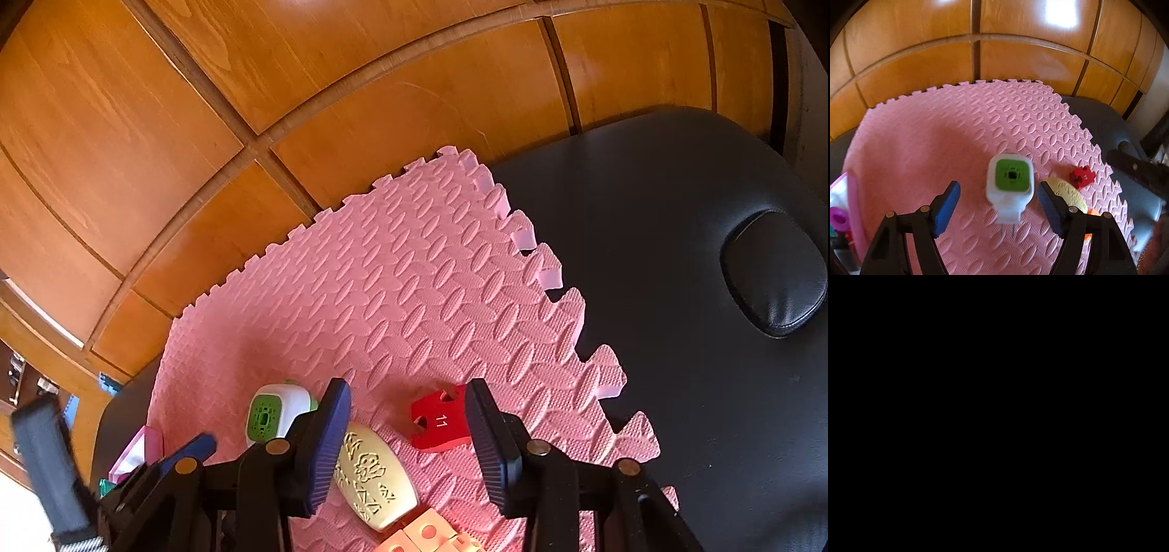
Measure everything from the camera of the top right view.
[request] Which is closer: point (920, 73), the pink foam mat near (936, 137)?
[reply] the pink foam mat near (936, 137)
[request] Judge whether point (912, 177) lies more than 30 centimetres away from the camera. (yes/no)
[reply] no
